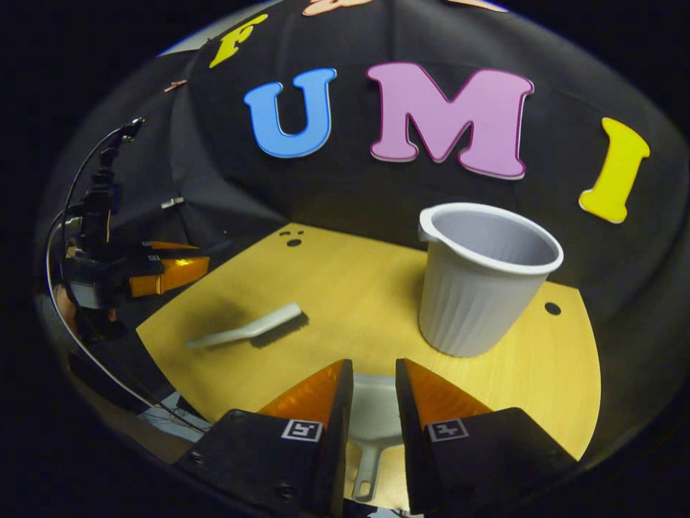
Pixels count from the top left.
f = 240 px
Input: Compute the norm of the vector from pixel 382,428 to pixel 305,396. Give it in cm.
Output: 24.1 cm
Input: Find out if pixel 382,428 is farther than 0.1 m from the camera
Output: Yep
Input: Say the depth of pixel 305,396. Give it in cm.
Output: 9.8 cm
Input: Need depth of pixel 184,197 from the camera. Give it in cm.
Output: 68.5 cm
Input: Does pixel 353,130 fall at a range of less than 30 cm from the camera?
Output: Nope
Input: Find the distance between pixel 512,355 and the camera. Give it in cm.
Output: 31.1 cm
